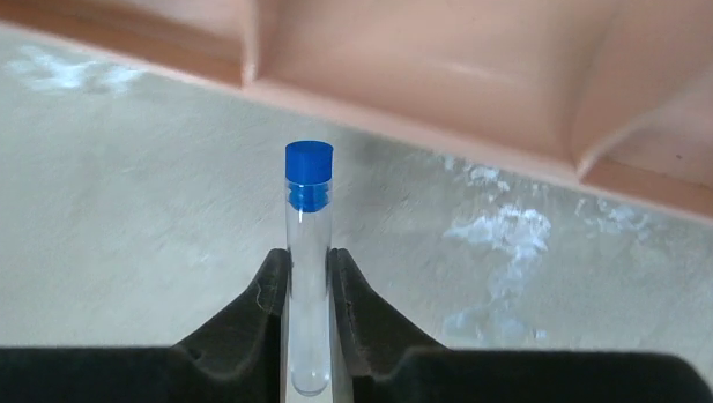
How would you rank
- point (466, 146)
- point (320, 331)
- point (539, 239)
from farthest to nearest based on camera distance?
point (539, 239)
point (320, 331)
point (466, 146)

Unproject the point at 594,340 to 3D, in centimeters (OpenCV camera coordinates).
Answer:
(8.5, 5.0, 18.7)

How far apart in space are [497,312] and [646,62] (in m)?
0.10

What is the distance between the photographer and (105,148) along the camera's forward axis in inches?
6.46

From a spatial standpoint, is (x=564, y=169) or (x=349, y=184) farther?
(x=349, y=184)

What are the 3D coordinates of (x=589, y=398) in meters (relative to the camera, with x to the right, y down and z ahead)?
(0.015, 0.013, 0.033)

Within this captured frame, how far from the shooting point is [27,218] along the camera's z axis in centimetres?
17.5

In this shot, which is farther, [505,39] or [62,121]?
[62,121]

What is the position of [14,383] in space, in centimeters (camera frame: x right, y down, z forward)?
(-2.3, 1.2, 3.1)

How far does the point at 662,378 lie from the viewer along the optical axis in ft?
0.11

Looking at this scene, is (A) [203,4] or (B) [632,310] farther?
(B) [632,310]

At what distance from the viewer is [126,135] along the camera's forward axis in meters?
0.16

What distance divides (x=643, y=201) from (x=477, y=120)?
0.04m

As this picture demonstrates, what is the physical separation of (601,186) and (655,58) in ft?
0.10

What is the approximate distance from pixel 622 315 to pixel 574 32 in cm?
10.8

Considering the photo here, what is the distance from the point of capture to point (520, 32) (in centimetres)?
12.4

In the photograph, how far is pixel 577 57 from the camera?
12.6 centimetres

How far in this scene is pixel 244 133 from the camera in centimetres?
16.1

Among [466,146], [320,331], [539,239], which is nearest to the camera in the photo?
[466,146]

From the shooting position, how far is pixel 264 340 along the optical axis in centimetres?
8.0

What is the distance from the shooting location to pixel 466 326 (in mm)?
186

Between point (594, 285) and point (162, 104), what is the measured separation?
158 millimetres

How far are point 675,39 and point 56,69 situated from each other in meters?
0.17
